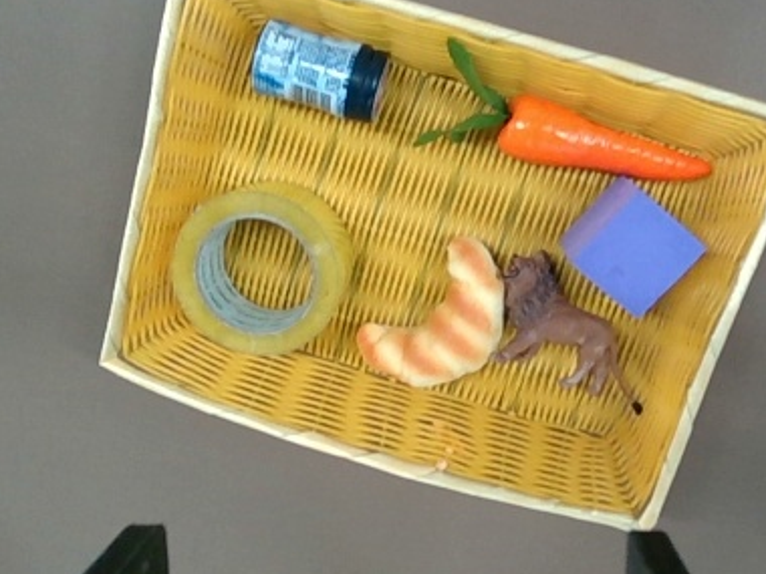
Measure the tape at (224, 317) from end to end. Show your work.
Real size ~ 11.6 cm
Endpoints: (172, 268), (351, 268)
Apparent size = 351 - 172 = 179 px
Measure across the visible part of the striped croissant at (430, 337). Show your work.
Real size ~ 10.3 cm
Endpoints: (391, 376), (498, 273)
Apparent size = sqrt((498 - 391)**2 + (376 - 273)**2) = 149 px
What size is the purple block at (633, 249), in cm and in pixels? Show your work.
Real size ~ 7.3 cm
Endpoints: (589, 209), (672, 285)
Apparent size = sqrt((672 - 589)**2 + (285 - 209)**2) = 113 px
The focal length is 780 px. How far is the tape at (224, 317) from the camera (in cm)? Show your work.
Depth = focal length * real size / apparent size = 780 * 11.6 / 179 = 50.5 cm
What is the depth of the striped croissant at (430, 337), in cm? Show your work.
Depth = focal length * real size / apparent size = 780 * 10.3 / 149 = 53.9 cm
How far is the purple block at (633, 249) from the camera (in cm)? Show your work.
Depth = focal length * real size / apparent size = 780 * 7.3 / 113 = 50.4 cm
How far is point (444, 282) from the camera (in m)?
0.555
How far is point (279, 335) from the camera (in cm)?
51.5
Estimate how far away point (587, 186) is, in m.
0.534
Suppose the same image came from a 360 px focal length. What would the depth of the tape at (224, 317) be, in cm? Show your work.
Depth = focal length * real size / apparent size = 360 * 11.6 / 179 = 23.3 cm
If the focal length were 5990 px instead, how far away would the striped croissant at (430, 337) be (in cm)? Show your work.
Depth = focal length * real size / apparent size = 5990 * 10.3 / 149 = 414.1 cm
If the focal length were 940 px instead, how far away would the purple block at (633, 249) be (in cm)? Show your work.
Depth = focal length * real size / apparent size = 940 * 7.3 / 113 = 60.7 cm
